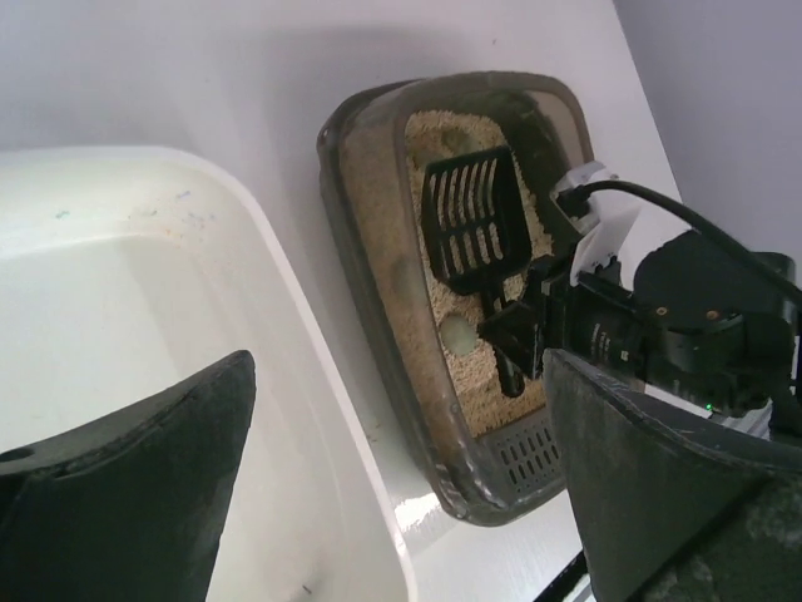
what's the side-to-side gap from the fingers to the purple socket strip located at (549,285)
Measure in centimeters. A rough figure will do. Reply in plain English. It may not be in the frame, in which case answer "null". null
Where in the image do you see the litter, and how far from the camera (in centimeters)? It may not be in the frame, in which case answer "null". (458,334), 42 cm
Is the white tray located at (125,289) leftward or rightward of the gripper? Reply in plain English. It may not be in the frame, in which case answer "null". Left, judging by the image.
